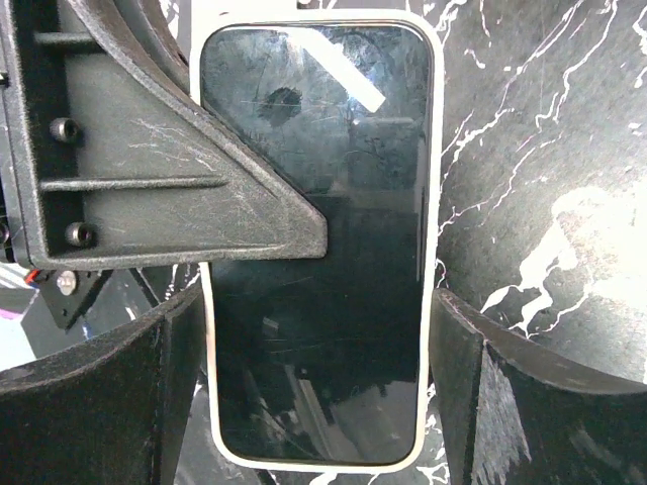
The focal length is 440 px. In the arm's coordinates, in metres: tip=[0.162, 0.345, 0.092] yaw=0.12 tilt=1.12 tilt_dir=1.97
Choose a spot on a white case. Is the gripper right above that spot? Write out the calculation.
White case: at (436, 202)
Where the gripper would land: (317, 298)
Gap right in the picture ≈ 0.044 m
Gap up in the picture ≈ 0.027 m
Picture right, in the arm's axes = (cos(yaw), sin(yaw)) = (cos(0.12), sin(0.12)) = (0.993, 0.120)
Picture up, in the arm's axes = (-sin(yaw), cos(yaw)) = (-0.120, 0.993)
Move = gap right × picture right + gap up × picture up = 0.044 × (0.993, 0.120) + 0.027 × (-0.120, 0.993) = (0.040, 0.032) m
Goal = tip + move = (0.162, 0.345) + (0.040, 0.032) = (0.202, 0.377) m
Length of the move = √(0.040² + 0.032²) = 0.051 m
Lined up (within 0.02 m)? 0.051 ≥ 0.02, so no
